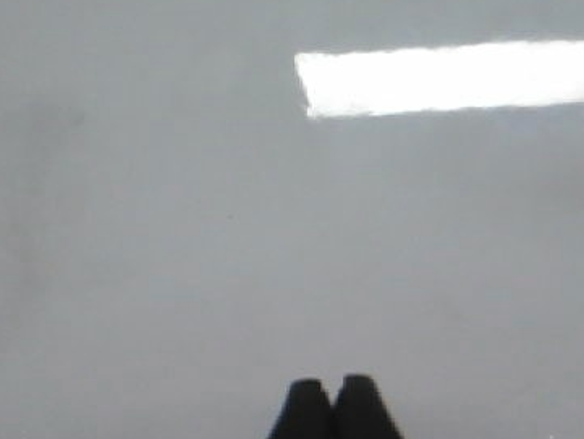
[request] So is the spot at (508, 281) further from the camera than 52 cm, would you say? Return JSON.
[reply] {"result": false}
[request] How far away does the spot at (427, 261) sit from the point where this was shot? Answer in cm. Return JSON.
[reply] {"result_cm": 27.9}
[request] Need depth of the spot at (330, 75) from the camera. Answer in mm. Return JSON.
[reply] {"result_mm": 309}
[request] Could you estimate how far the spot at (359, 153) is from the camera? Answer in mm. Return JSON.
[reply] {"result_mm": 297}
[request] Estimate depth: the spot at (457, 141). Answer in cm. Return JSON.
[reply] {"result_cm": 29.0}
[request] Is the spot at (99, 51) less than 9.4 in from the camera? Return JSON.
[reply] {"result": false}
